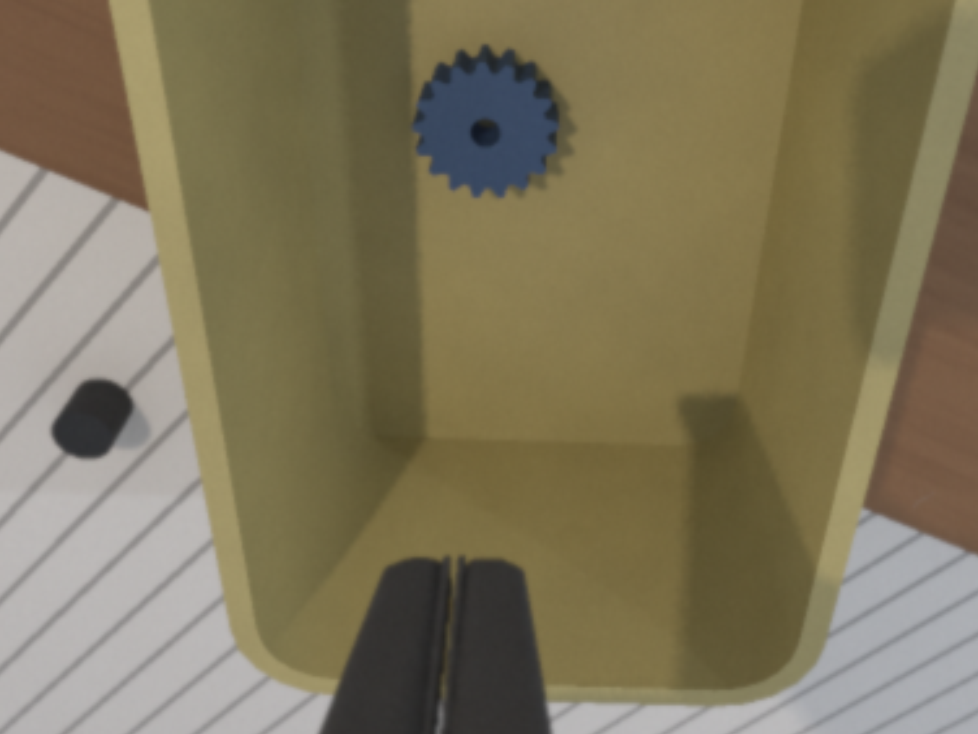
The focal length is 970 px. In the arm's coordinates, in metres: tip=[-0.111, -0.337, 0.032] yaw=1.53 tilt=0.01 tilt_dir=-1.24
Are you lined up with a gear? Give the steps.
Gear: pixel (482, 144)
Spot straight below the gripper: (500, 157)
Gap right in the image ≈ -0.004 m
Gap up in the image ≈ 0.002 m
Image right, in the arm's axes = (cos(yaw), sin(yaw)) = (cos(1.53), sin(1.53)) = (0.041, 0.999)
Image up, in the arm's axes = (-sin(yaw), cos(yaw)) = (-0.999, 0.041)
Move = gap right * image right + gap up * image up = -0.004 * (0.041, 0.999) + 0.002 * (-0.999, 0.041) = (-0.002, -0.004) m
Goal = tip + move = (-0.111, -0.337) + (-0.002, -0.004) = (-0.113, -0.341) m
Length of the move = sqrt((-0.002)^2 + (-0.004)^2) = 0.004 m
Lined up (within 0.02 m)? 0.004 < 0.02, so yes
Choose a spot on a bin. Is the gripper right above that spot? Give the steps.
Bin: pixel (672, 225)
Spot straight below the gripper: (500, 157)
Gap right in the image ≈ 0.041 m
Gap up in the image ≈ -0.023 m
Image right, in the arm's axes = (cos(yaw), sin(yaw)) = (cos(1.53), sin(1.53)) = (0.041, 0.999)
Image up, in the arm's axes = (-sin(yaw), cos(yaw)) = (-0.999, 0.041)
Move = gap right * image right + gap up * image up = 0.041 * (0.041, 0.999) + (-0.023) * (-0.999, 0.041) = (0.025, 0.040) m
Goal = tip + move = (-0.111, -0.337) + (0.025, 0.040) = (-0.086, -0.297) m
Length of the move = sqrt(0.025^2 + 0.040^2) = 0.047 m
Lined up (within 0.02 m)? 0.047 >= 0.02, so no
